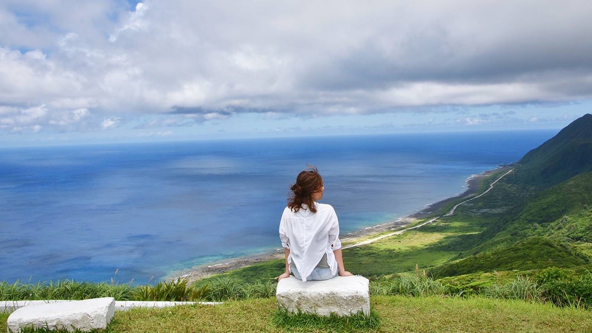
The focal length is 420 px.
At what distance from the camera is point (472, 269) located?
112 feet

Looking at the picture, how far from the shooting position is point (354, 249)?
6538cm

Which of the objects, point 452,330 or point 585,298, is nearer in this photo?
point 452,330

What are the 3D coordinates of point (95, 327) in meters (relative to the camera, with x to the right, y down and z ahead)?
(-3.08, 2.48, 6.42)

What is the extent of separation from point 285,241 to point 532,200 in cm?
7927

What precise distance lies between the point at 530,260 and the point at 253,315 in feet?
96.8

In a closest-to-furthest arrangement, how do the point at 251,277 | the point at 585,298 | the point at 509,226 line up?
1. the point at 585,298
2. the point at 251,277
3. the point at 509,226

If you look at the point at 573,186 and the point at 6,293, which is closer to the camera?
the point at 6,293

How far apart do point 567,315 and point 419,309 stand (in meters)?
2.36

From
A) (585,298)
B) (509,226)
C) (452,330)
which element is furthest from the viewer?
(509,226)

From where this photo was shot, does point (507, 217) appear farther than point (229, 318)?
Yes

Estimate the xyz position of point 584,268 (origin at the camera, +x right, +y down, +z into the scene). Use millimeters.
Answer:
(8051, 2851, 11633)

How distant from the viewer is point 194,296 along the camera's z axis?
902 centimetres

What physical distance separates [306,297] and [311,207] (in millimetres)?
1377

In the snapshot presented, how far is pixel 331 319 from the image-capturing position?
623cm

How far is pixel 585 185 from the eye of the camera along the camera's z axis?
70.8 m

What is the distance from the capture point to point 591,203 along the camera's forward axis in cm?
6406

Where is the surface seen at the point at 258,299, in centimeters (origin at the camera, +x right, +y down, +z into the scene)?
(-74, 260, 817)

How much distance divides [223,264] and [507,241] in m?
40.1

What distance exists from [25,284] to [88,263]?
63.8m

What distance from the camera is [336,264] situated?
21.5 feet

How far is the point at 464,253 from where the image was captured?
54.5 metres

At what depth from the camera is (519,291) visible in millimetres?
8516
